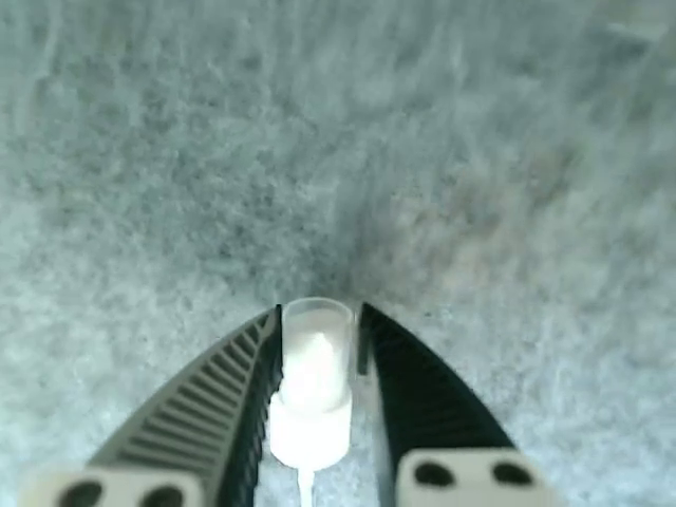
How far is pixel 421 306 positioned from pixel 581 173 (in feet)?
0.192

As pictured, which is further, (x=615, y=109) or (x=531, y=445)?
(x=531, y=445)

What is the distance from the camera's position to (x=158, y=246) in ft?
0.472

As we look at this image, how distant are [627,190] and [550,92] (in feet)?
0.119

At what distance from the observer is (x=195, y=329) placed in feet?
0.505

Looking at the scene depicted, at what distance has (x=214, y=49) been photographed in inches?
4.87

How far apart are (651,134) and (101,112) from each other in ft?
0.485

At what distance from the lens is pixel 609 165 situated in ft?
0.431

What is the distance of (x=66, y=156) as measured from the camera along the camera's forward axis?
0.442 feet

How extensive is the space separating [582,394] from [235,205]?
0.129m

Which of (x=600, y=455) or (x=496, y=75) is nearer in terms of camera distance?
(x=496, y=75)

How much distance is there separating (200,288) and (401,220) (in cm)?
6.6

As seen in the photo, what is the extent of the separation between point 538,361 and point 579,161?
6.5cm

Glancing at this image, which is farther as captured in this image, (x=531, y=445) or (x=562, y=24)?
(x=531, y=445)

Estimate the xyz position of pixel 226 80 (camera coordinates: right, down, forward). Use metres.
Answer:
(-0.029, -0.046, 0.126)

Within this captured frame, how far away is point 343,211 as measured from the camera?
13.8cm

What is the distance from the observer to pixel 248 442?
93 mm

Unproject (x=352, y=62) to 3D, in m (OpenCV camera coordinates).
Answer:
(0.004, -0.050, 0.124)

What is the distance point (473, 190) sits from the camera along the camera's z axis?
0.443 feet

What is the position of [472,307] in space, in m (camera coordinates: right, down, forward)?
(0.042, 0.016, 0.149)

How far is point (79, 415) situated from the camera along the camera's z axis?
16.9 centimetres
